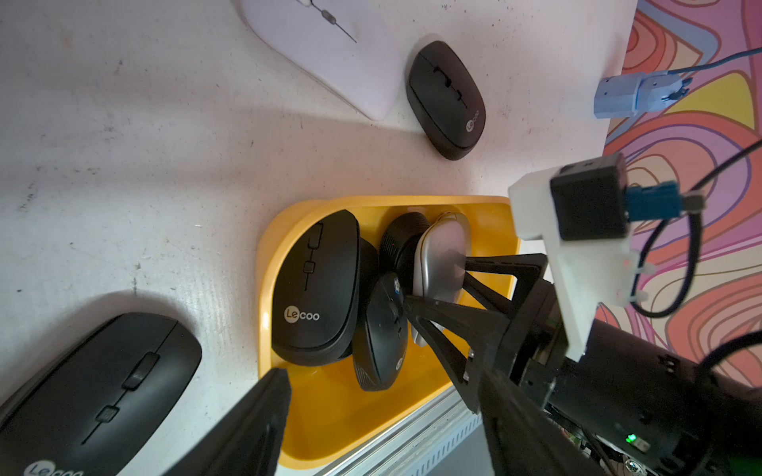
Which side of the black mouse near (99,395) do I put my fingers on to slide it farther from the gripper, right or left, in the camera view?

right

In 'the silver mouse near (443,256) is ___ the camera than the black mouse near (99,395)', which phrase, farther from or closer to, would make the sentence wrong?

closer to

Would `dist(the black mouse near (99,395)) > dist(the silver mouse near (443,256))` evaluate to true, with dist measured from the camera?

no

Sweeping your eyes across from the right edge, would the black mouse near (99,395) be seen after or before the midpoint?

after

